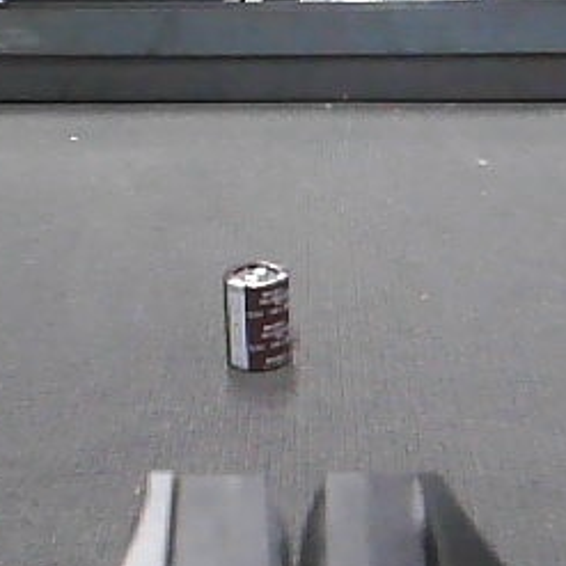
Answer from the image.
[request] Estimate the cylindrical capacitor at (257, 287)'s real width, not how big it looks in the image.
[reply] 1.0 inches
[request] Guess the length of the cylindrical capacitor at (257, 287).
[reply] 1.9 inches
